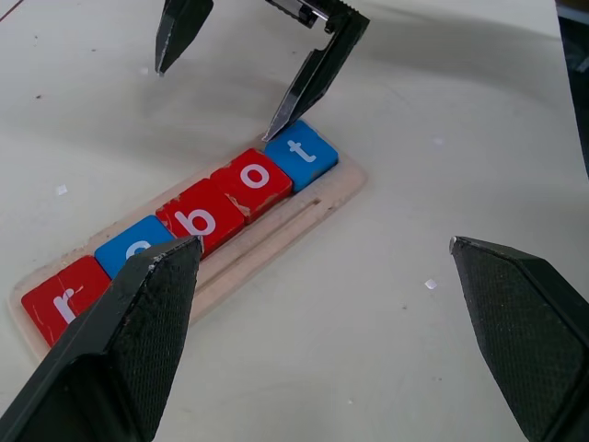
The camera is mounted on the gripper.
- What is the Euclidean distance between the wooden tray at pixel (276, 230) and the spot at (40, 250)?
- ~11 centimetres.
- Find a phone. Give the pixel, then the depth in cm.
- Not visible.
